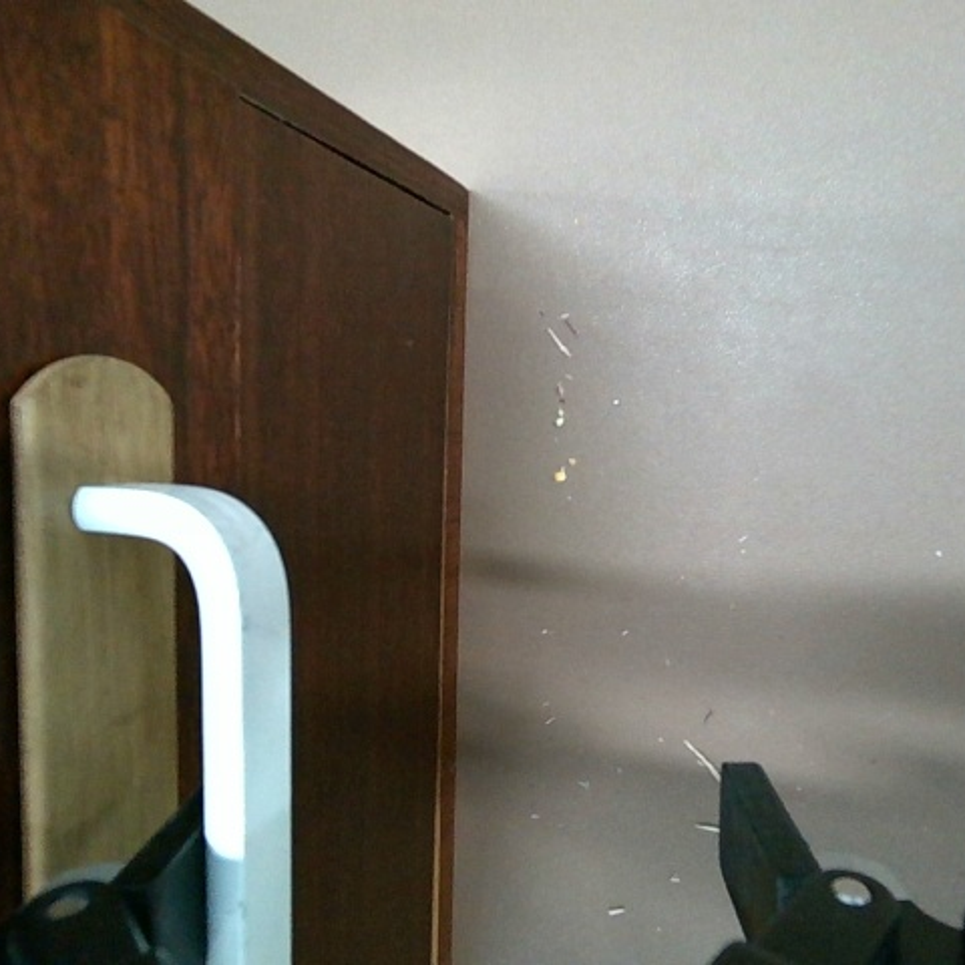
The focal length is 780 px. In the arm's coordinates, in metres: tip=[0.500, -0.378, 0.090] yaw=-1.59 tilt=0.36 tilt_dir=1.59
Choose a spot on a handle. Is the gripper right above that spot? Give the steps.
Handle: pixel (226, 547)
Spot straight below the gripper: (620, 647)
Gap right in the image: about -0.020 m
Gap up in the image: about 0.059 m
Image right, in the arm's axes = (cos(yaw), sin(yaw)) = (cos(-1.59), sin(-1.59)) = (-0.019, -1.000)
Image up, in the arm's axes = (-sin(yaw), cos(yaw)) = (1.000, -0.019)
Move = gap right * image right + gap up * image up = -0.020 * (-0.019, -1.000) + 0.059 * (1.000, -0.019) = (0.059, 0.019) m
Target = tip + move = (0.500, -0.378) + (0.059, 0.019) = (0.559, -0.359) m
Length of the move = sqrt(0.059^2 + 0.019^2) = 0.062 m
Lined up (within 0.02 m)? 0.062 >= 0.02, so no
